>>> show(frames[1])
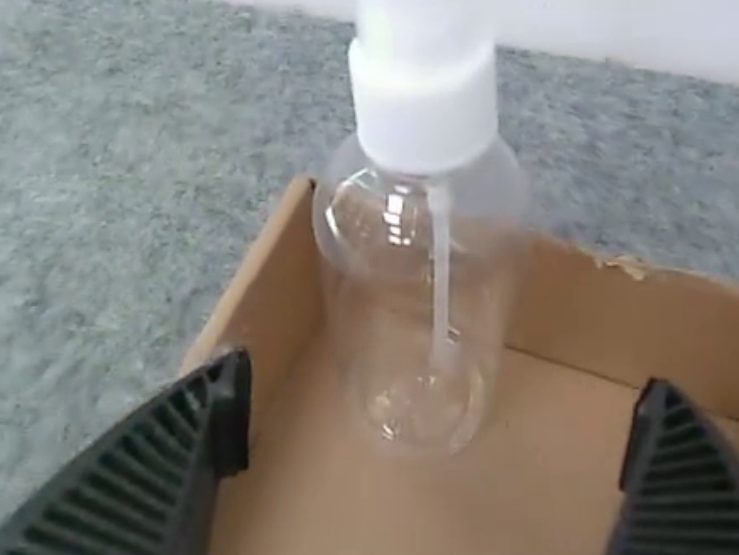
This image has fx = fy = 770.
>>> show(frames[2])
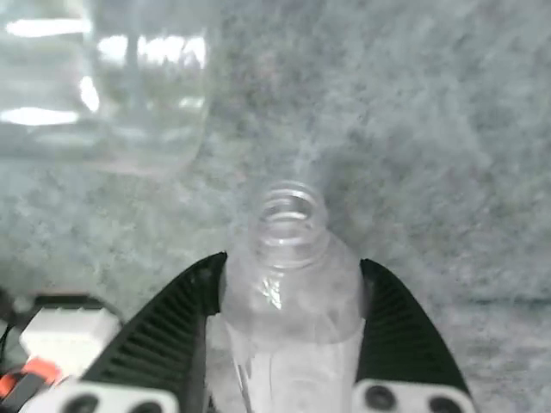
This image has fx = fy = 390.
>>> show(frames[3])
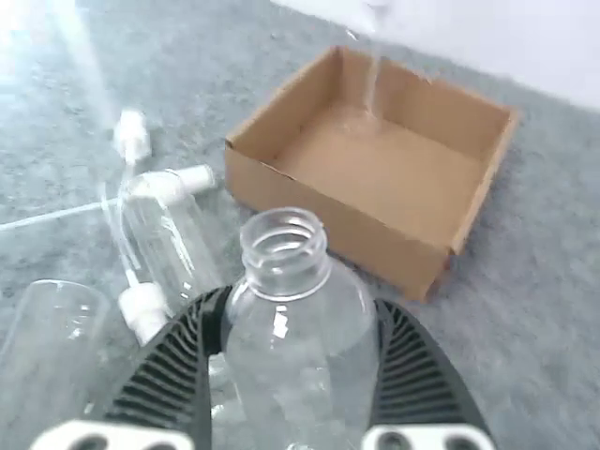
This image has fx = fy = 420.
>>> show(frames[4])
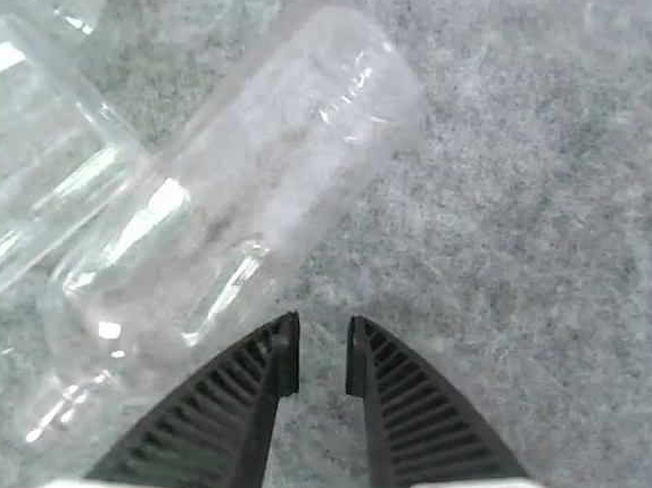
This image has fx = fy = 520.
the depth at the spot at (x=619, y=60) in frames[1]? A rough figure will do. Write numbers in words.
Thirty-eight centimetres.
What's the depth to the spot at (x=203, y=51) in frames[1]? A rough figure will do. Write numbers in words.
Thirty-seven centimetres.
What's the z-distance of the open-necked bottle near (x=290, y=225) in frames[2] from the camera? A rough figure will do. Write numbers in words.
Twelve centimetres.
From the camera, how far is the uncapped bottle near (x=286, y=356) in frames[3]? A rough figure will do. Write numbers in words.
Eleven centimetres.
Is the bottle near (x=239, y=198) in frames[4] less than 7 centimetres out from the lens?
No.
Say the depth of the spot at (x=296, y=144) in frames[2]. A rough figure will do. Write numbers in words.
Eleven centimetres.
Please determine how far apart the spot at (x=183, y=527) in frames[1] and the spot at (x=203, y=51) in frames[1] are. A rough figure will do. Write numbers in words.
Thirty-two centimetres.
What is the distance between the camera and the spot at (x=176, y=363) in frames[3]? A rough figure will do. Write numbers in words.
Ten centimetres.
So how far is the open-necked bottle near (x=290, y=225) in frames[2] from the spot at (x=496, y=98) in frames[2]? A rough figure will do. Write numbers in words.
Six centimetres.
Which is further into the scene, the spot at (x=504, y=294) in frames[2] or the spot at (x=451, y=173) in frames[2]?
The spot at (x=504, y=294) in frames[2].
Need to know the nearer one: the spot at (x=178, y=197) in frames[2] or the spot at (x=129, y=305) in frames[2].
The spot at (x=178, y=197) in frames[2].
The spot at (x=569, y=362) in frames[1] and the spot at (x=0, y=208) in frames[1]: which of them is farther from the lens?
The spot at (x=0, y=208) in frames[1].
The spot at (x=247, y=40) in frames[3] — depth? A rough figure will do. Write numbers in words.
Fifty centimetres.
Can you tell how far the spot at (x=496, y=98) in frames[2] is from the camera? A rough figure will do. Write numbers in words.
Nine centimetres.
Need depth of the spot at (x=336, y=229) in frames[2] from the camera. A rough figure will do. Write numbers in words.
Twelve centimetres.
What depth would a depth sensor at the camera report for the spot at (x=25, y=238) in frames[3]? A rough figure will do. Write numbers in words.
Thirty centimetres.
